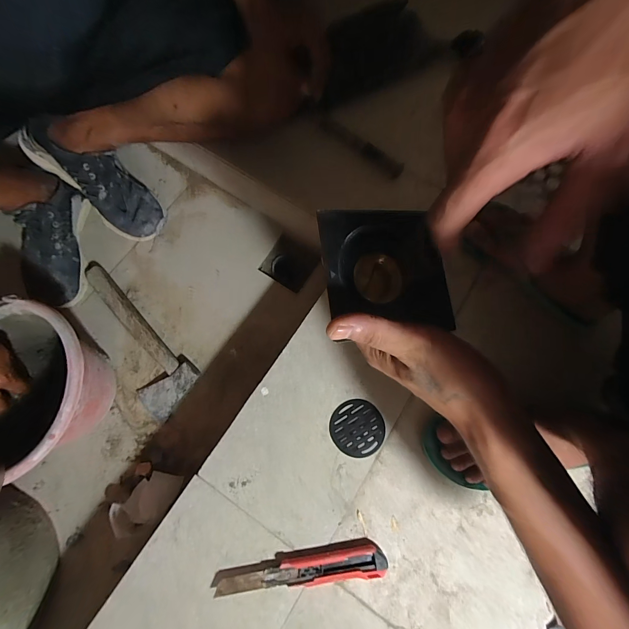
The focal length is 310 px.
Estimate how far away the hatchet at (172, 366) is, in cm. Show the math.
Opposite edges: (85, 269), (193, 385)
True size across the line of sight ≈ 29.5 cm
Size in the image = sqrt((193 - 85)^2 + (385 - 269)^2) = 158 px
Depth = focal length * true size / size in the image = 310 * 29.5 / 158 = 57.9 cm
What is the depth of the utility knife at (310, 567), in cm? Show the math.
Opposite edges: (213, 577), (385, 556)
True size across the line of sight ≈ 21.6 cm
Size in the image = sqrt((385 - 213)^2 + (577 - 556)^2) = 173 px
Depth = focal length * true size / size in the image = 310 * 21.6 / 173 = 38.7 cm
